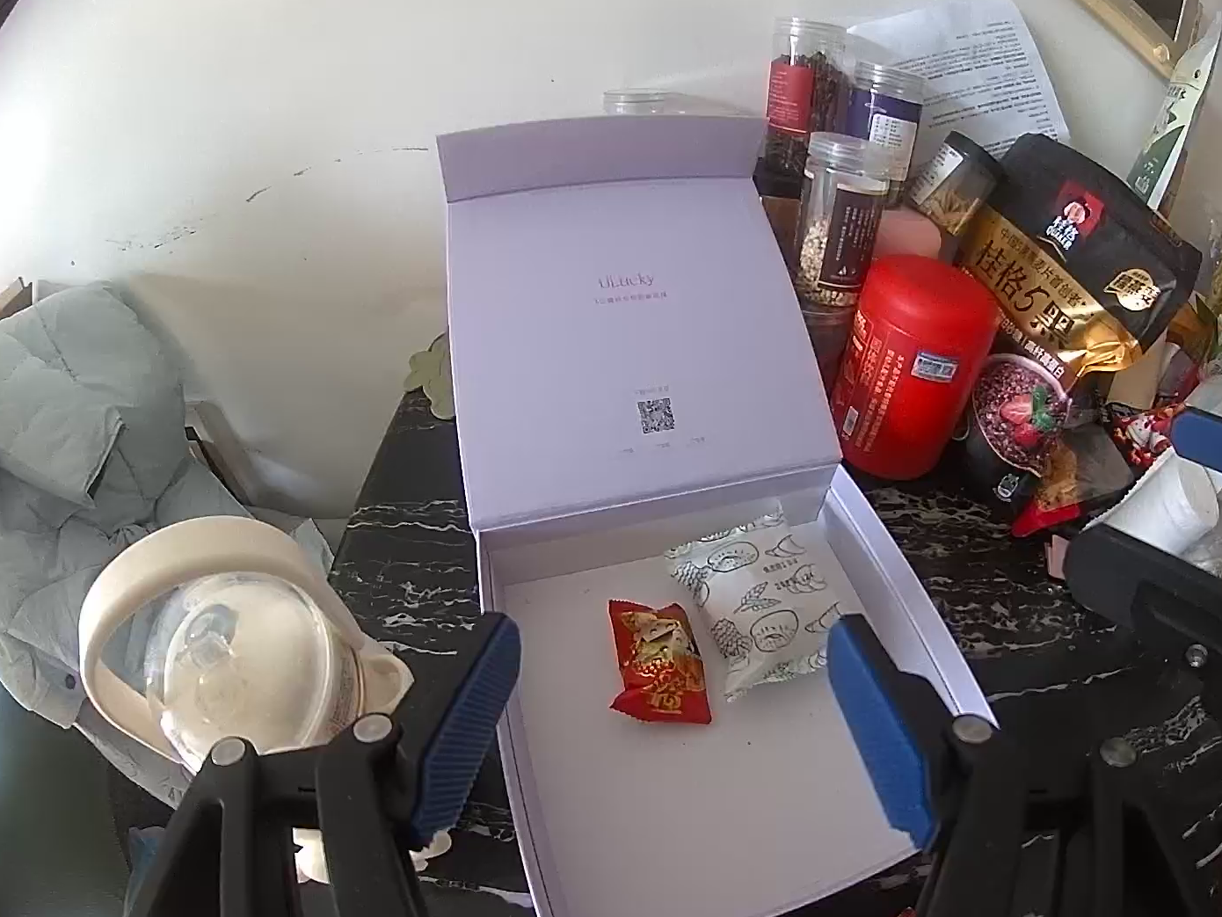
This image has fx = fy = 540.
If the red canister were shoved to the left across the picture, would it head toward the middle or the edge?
the middle
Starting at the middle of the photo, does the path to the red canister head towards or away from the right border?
towards
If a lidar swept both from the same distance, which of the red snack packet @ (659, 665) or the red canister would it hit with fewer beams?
the red snack packet
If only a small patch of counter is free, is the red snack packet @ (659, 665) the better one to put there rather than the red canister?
yes
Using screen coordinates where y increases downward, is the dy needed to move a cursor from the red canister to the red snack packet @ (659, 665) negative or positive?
positive
